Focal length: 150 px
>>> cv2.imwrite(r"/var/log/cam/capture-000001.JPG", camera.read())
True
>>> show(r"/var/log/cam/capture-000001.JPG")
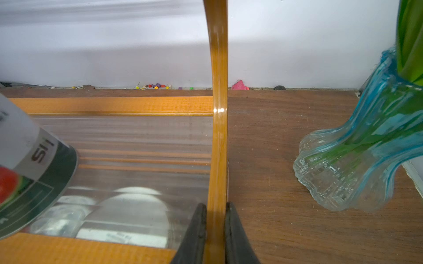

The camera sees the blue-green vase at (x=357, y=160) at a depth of 7 inches.
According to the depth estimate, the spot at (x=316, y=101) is 14 inches from the camera.
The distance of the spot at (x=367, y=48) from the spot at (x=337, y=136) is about 10 inches.
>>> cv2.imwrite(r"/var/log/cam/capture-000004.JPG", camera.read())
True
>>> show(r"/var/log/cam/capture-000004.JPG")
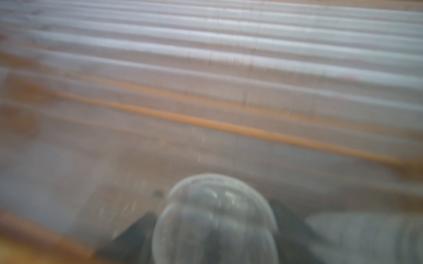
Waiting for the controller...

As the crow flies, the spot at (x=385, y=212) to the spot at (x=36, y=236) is 14 inches.
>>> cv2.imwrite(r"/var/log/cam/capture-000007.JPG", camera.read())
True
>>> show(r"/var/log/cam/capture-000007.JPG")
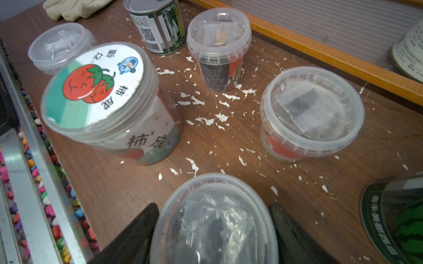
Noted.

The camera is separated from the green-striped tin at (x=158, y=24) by 8 inches.
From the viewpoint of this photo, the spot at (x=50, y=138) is 8 inches away.
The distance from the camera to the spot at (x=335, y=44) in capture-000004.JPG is 11 inches.
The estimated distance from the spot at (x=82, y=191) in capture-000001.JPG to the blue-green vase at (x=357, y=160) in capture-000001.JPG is 11 inches.
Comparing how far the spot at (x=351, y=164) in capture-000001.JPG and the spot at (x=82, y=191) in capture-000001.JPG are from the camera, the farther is the spot at (x=351, y=164) in capture-000001.JPG.
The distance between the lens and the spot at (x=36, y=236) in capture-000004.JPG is 6 inches.
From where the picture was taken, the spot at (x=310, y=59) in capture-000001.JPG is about 13 inches away.
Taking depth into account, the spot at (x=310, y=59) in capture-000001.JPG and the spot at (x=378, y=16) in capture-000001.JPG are 5 inches apart.
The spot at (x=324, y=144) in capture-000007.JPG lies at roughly 4 inches from the camera.
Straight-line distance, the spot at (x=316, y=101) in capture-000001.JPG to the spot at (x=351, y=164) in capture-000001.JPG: 9 inches.
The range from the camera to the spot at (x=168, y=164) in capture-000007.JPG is 7 inches.
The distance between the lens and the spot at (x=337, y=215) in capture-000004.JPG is 6 inches.
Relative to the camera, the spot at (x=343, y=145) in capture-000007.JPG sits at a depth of 4 inches.
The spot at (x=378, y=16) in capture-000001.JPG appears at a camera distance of 11 inches.
